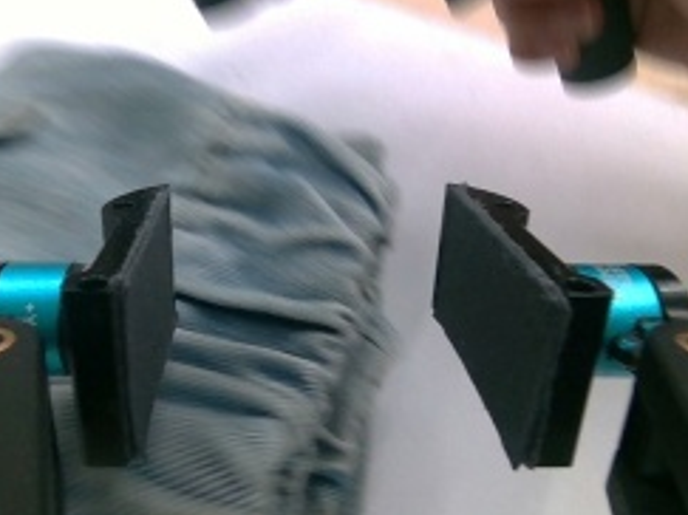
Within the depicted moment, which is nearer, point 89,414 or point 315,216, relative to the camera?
point 89,414

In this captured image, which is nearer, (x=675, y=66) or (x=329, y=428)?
(x=329, y=428)

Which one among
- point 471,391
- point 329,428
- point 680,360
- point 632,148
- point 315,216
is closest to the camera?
point 680,360

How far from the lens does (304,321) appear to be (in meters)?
0.197

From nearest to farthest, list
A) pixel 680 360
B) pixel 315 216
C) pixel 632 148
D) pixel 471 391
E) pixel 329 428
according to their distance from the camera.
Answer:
pixel 680 360 → pixel 329 428 → pixel 471 391 → pixel 315 216 → pixel 632 148

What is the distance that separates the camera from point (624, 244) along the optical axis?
0.267m

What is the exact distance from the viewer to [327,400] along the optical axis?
180 millimetres

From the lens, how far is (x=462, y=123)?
30.2cm

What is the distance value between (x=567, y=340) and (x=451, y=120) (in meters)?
0.235

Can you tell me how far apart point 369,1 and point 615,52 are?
0.715ft

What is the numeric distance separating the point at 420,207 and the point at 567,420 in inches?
6.80

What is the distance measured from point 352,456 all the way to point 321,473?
0.010 metres

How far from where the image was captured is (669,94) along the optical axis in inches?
14.50

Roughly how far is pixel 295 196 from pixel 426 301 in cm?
6.1

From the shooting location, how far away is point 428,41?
0.355 meters

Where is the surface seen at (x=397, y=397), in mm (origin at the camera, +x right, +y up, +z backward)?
(15, -42, -191)

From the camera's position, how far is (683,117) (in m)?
0.351

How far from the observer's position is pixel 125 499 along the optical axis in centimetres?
14.3

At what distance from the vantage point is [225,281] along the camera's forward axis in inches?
7.90

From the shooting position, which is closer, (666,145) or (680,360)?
(680,360)

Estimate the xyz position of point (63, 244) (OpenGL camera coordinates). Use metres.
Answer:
(-0.094, 0.004, -0.194)

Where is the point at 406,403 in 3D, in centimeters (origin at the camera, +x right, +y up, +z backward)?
(1.8, -4.3, -19.1)
